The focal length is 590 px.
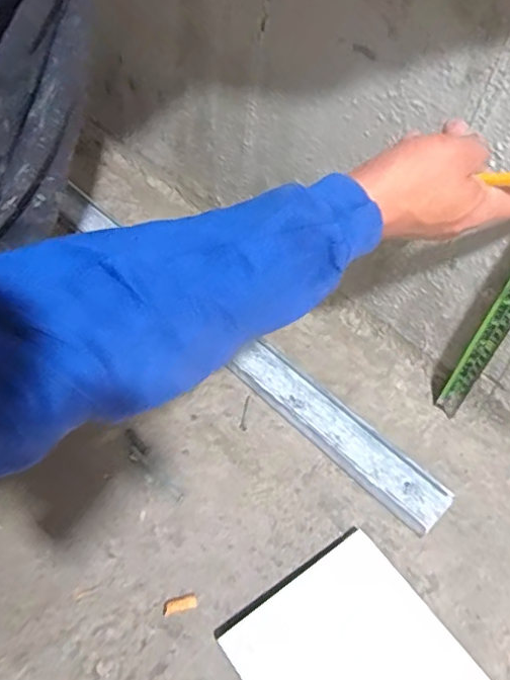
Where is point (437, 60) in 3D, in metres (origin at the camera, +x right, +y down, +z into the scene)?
(0.144, -0.220, 0.457)

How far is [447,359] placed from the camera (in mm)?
603

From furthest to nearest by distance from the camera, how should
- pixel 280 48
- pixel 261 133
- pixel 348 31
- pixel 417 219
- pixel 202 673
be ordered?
pixel 261 133
pixel 280 48
pixel 348 31
pixel 202 673
pixel 417 219

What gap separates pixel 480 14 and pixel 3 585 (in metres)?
0.569

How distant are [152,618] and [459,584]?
0.845ft

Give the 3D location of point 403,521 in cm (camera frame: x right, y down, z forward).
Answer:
(13.2, 16.1, 52.3)

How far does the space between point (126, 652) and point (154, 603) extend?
0.127 feet

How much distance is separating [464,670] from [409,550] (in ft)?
0.322

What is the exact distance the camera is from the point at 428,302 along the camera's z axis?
58.7 cm

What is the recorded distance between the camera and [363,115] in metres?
0.535

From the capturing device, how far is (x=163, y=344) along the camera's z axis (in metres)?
0.283

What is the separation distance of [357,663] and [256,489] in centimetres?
16.3

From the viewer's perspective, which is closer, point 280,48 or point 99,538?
point 99,538

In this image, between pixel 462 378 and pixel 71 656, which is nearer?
pixel 71 656

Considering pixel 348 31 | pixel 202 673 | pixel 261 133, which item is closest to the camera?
pixel 202 673

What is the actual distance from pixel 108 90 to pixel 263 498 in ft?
1.950

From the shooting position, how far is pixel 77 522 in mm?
518

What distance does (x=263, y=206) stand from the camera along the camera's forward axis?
1.061 ft

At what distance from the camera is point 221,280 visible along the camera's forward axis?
29.7 centimetres

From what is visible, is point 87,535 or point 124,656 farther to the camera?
point 87,535

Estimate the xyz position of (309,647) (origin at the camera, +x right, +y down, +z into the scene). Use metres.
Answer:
(0.042, 0.235, 0.453)

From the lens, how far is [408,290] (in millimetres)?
599

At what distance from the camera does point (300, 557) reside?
0.508 m
